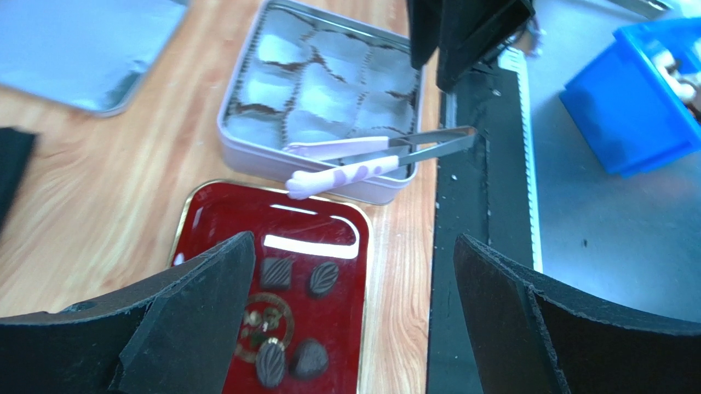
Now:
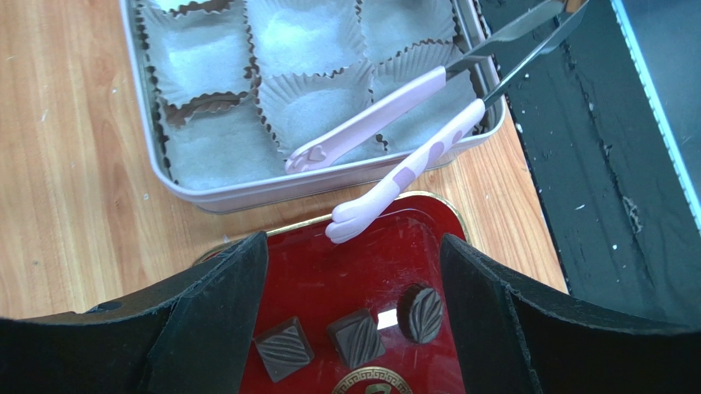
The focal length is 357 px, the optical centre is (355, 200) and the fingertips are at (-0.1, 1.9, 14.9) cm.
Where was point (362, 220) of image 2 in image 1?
[309, 185]
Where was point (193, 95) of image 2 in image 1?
[253, 102]
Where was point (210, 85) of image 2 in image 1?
[264, 102]
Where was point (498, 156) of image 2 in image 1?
[416, 215]
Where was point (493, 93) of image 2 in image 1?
[406, 156]
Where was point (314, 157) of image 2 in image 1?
[300, 153]
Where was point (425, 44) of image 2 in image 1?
[390, 129]
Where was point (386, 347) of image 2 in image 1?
[292, 286]
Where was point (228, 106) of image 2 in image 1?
[268, 114]
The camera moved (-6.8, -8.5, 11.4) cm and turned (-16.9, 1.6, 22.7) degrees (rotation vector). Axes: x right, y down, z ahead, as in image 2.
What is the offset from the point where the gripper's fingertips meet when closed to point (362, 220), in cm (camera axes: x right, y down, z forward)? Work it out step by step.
In image 1: (309, 185)
Lens distortion: small
Corrected for the turn = (309, 185) rotated by (16.9, -1.6, -22.7) degrees = (273, 100)
Shift in y = 100 - 220 = -120 px
Pixels from centre = 100 - 200 = -100 px
Depth = (focal length * move down - pixels from centre * move ahead) / shift = (357 * (-8.5) - (-100) * 11.4) / (-120) = (-3034.5 - (-1140)) / (-120) = -1894.5 / (-120) = 15.8 cm
Right of the camera = (x - centre x) * depth / focal length = (362 - 355) * 15.8 / 357 = 0.3 cm
Down from the camera = (y - centre y) * depth / focal length = (220 - 200) * 15.8 / 357 = 0.9 cm
Offset = (right, down, depth) - fingertips = (0.3, 0.9, 15.8) - (-0.1, 1.9, 14.9) = (0.4, -1.0, 0.9) cm
Between the fingers? maybe
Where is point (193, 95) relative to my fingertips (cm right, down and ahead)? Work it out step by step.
In image 1: (253, 102)
Lens distortion: small
Corrected for the turn = (253, 102) rotated by (16.9, -1.6, -22.7) degrees = (173, 35)
Shift in y = 35 - 95 = -60 px
Pixels from centre = 35 - 200 = -165 px
Depth = (focal length * move down - pixels from centre * move ahead) / shift = (357 * (-8.5) - (-165) * 11.4) / (-60) = (-3034.5 - (-1881)) / (-60) = -1153.5 / (-60) = 19.2 cm
Right of the camera = (x - centre x) * depth / focal length = (193 - 355) * 19.2 / 357 = -8.7 cm
Down from the camera = (y - centre y) * depth / focal length = (95 - 200) * 19.2 / 357 = -5.6 cm
Offset = (right, down, depth) - fingertips = (-8.7, -5.6, 19.2) - (-0.1, 1.9, 14.9) = (-8.6, -7.5, 4.3) cm
Between the fingers? no
